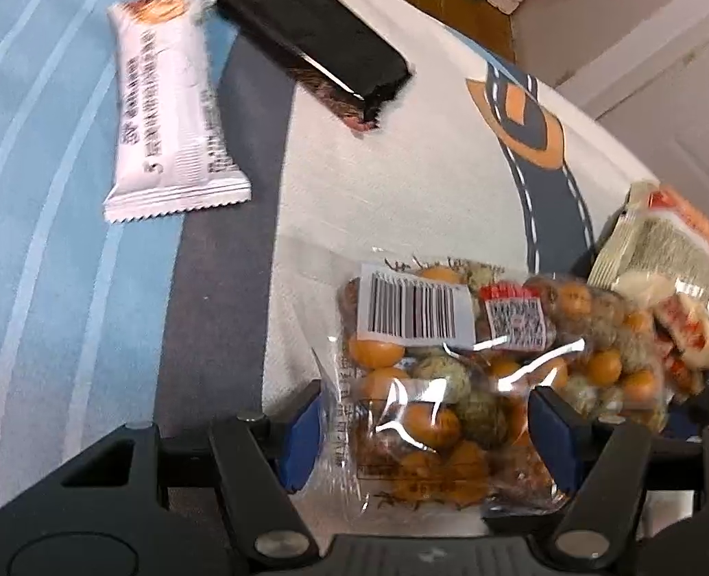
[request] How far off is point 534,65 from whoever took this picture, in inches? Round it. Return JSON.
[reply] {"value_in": 48}
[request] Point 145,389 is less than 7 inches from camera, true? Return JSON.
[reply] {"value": true}
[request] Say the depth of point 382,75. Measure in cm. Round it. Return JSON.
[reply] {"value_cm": 22}
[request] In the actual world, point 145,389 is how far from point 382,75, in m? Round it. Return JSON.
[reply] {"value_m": 0.17}
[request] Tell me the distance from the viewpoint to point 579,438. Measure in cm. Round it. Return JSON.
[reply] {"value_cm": 10}
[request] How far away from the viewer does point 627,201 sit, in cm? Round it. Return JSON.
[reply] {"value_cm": 32}
